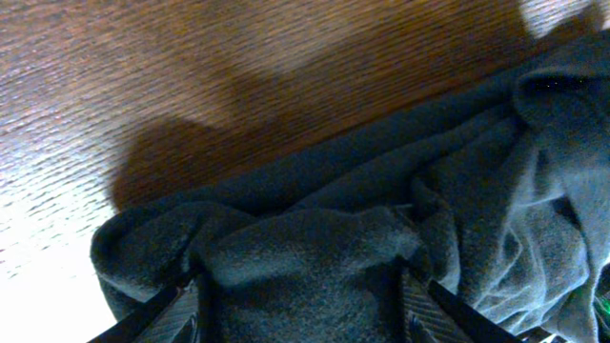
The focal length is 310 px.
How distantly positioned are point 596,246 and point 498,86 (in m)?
0.070

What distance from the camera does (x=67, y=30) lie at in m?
0.075

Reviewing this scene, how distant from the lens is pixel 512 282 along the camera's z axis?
0.344ft

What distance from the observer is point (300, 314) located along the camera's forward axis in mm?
84

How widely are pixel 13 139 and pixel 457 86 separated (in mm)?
151

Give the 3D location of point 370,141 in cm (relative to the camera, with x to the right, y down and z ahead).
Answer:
(2.4, -1.1, 11.6)

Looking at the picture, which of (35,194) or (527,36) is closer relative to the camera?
(35,194)

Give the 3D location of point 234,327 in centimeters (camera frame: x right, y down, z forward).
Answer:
(-2.0, 4.3, 8.6)

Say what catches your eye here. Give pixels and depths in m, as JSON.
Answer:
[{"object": "garment", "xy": [305, 257], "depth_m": 0.082}]

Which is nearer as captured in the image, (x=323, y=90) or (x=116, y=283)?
(x=116, y=283)

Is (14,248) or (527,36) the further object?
(527,36)

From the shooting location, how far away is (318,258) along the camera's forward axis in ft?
0.268

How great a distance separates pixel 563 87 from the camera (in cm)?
10.9

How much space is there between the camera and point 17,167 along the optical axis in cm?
8.8

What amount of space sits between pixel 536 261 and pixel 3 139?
0.556ft

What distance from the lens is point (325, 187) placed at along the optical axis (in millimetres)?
105

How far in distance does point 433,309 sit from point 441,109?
0.262ft

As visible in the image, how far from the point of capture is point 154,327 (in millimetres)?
63
